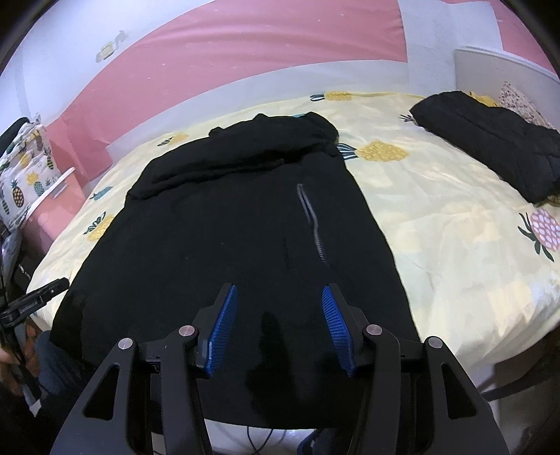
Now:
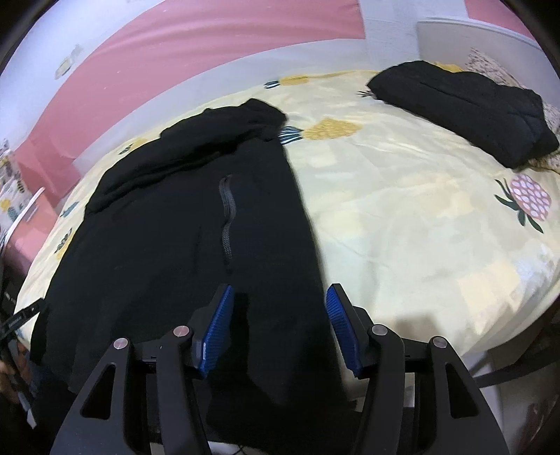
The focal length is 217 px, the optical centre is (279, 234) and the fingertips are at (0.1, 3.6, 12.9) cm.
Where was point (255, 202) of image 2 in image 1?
[336, 213]
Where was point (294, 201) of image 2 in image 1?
[368, 217]
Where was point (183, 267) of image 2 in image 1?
[272, 265]
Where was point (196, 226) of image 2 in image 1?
[279, 228]
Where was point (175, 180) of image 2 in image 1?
[236, 180]
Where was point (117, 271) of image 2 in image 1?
[186, 262]
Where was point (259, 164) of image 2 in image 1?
[331, 178]
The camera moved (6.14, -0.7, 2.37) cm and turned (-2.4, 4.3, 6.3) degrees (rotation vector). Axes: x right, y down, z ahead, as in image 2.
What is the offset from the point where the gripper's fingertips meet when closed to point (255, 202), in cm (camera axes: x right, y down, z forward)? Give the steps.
In image 1: (336, 213)
Lens distortion: small
Corrected for the turn = (336, 213) rotated by (2.4, -4.3, -6.3) degrees = (316, 199)
Disparity in x = 316 - 255 = 61 px
Pixels from centre = 316 - 279 = 37 px
Depth = (focal length * move right - pixels from centre * move ahead) / disparity = (217 * 6.14 - 37 * 2.37) / 61 = (1332.38 - 87.69) / 61 = 1244.69 / 61 = 20.4 cm
Right of the camera = (x - centre x) * depth / focal length = (255 - 279) * 20.4 / 217 = -2.3 cm
Down from the camera = (y - centre y) * depth / focal length = (202 - 234) * 20.4 / 217 = -3.0 cm
Offset = (right, down, depth) - fingertips = (-2.3, -3.0, 20.4) - (0.1, 3.6, 12.9) = (-2.4, -6.6, 7.5) cm
Would the fingertips close on that exact spot? no
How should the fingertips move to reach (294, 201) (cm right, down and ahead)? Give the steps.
In image 1: (368, 217)
Lens distortion: too large to triangulate
Estimated depth ≈ 19.7 cm
Right of the camera = (x - centre x) * depth / focal length = (294 - 279) * 19.7 / 217 = 1.4 cm
Down from the camera = (y - centre y) * depth / focal length = (201 - 234) * 19.7 / 217 = -3.0 cm
Offset = (right, down, depth) - fingertips = (1.4, -3.0, 19.7) - (0.1, 3.6, 12.9) = (1.3, -6.6, 6.8) cm
Would the fingertips close on that exact spot? no
